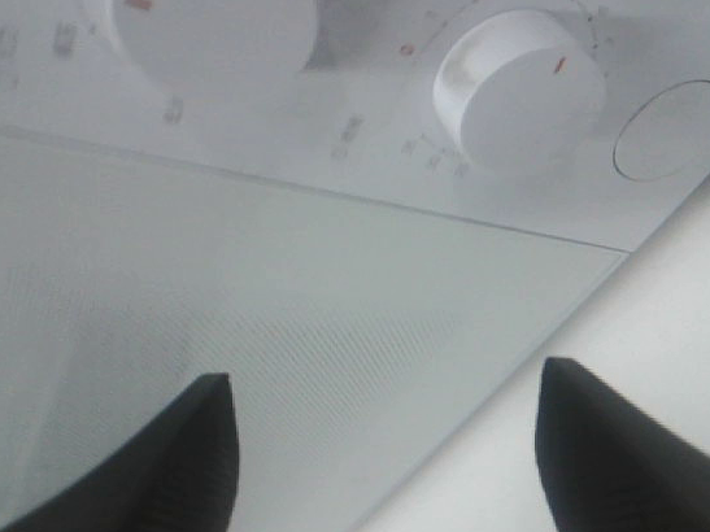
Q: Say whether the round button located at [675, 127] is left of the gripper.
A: nope
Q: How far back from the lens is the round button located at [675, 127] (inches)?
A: 7 in
